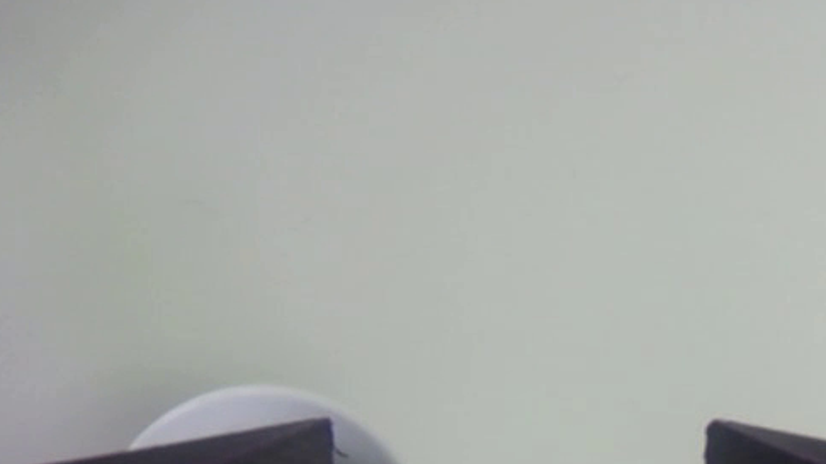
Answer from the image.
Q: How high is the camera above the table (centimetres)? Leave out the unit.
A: 27.3
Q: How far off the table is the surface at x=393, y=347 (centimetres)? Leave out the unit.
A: 0.0
